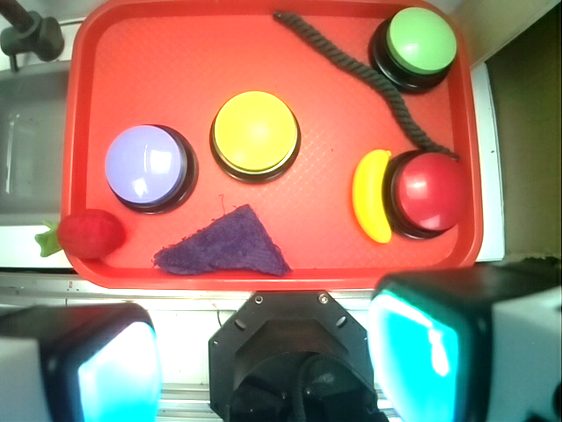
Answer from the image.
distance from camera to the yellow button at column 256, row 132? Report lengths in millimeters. The yellow button at column 256, row 132 sits about 251mm away.
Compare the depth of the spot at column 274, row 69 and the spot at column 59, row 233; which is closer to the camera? Pretty sure it's the spot at column 59, row 233.
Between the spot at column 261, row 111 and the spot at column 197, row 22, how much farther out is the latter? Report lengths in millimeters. Approximately 42mm.
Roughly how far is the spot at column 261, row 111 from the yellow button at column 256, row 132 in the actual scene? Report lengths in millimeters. ~20mm
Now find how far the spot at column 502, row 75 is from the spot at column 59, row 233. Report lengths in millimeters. It's about 472mm.
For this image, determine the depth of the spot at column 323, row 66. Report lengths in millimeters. It's 293mm away.
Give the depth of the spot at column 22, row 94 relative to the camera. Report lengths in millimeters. The camera is 290mm from the spot at column 22, row 94.
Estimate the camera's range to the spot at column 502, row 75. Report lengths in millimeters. It's about 287mm away.
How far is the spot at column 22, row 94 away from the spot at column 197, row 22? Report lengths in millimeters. Looks like 207mm.
